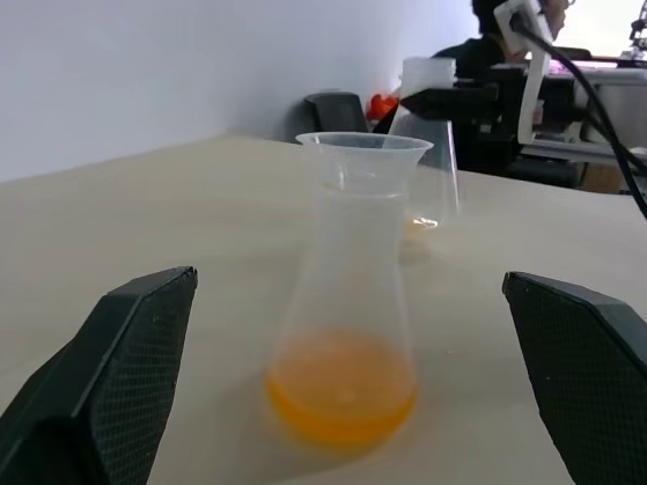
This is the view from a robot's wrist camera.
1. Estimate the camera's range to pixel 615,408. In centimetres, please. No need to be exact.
7 cm
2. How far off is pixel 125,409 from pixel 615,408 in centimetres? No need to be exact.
7 cm
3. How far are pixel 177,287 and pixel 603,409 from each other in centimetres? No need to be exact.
8 cm
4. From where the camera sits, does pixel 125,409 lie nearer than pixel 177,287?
yes
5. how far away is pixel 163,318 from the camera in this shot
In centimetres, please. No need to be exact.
8 cm
